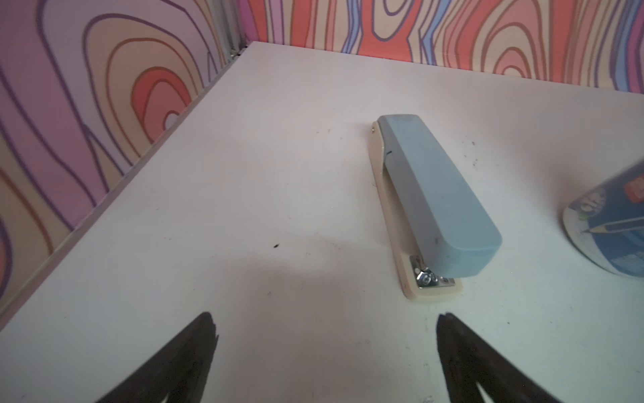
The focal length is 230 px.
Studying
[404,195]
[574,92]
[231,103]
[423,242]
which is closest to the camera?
[423,242]

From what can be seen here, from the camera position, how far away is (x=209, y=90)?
0.308 meters

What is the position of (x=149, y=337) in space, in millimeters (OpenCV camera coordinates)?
(-113, 85, 147)

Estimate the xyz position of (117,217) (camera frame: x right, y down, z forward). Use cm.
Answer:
(-17.7, 1.6, 19.5)

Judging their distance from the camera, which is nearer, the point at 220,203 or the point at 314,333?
the point at 314,333

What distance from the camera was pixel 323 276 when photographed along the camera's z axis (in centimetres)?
17.1

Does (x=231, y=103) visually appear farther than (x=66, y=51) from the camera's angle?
Yes

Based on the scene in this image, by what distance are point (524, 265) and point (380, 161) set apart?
0.451 ft

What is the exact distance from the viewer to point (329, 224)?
0.641 ft

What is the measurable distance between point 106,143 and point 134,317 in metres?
0.200

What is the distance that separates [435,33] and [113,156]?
478 millimetres

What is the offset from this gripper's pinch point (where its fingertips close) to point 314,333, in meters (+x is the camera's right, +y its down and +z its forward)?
(-0.006, 0.034, 0.055)

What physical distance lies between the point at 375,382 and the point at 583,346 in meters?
0.141

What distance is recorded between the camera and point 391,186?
0.651 feet

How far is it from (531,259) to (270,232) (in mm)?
213

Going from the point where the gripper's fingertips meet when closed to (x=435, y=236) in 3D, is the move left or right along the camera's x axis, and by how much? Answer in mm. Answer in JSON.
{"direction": "right", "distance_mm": 64}

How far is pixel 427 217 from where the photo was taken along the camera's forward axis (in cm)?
13.5

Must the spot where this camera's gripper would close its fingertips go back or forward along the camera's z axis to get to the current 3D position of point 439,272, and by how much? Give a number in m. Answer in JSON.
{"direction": "forward", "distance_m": 0.036}

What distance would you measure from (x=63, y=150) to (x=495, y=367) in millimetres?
346

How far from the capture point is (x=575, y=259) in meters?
0.182

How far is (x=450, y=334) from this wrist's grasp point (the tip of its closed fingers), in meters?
0.049

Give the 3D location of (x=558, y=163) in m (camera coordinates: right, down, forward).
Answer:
(0.254, -0.035, 0.242)

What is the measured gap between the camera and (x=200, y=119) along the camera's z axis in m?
0.271

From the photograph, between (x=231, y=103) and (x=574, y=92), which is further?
(x=574, y=92)

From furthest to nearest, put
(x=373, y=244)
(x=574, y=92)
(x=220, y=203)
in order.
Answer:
(x=574, y=92), (x=220, y=203), (x=373, y=244)

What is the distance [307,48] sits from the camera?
383 millimetres

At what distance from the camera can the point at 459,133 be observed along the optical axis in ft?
0.876
